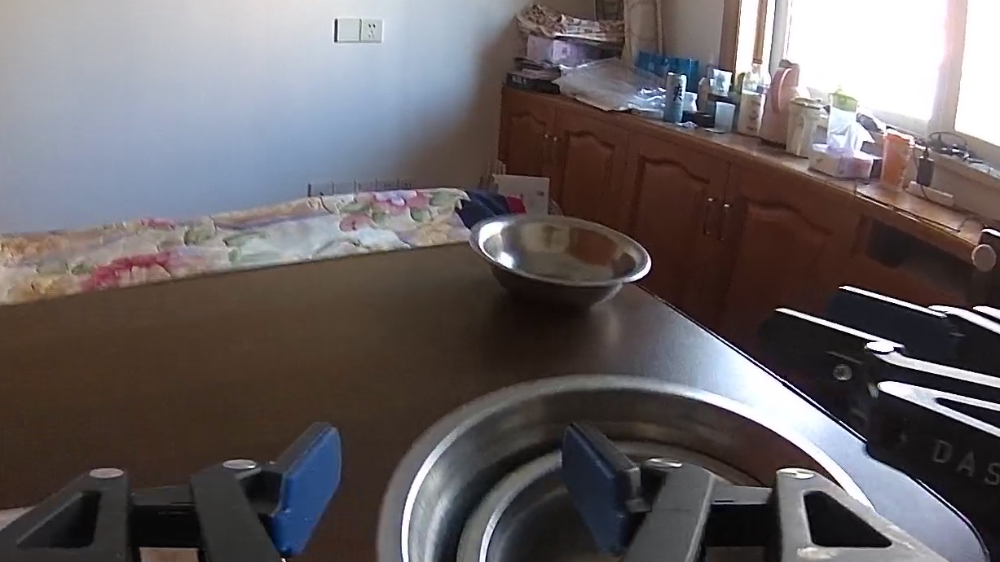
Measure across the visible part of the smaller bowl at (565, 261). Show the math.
True size ~ 12.5 cm
Opposite edges: (471, 245), (644, 274)
Apparent size = sqrt((644 - 471)**2 + (274 - 245)**2) = 175 px
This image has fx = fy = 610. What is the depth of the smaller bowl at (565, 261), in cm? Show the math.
Depth = focal length * true size / apparent size = 610 * 12.5 / 175 = 43.6 cm
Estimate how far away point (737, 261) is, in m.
1.378
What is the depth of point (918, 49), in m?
1.206
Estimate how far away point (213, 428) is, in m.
0.286
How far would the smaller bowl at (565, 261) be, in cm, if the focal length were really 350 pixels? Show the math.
Depth = focal length * true size / apparent size = 350 * 12.5 / 175 = 25.0 cm
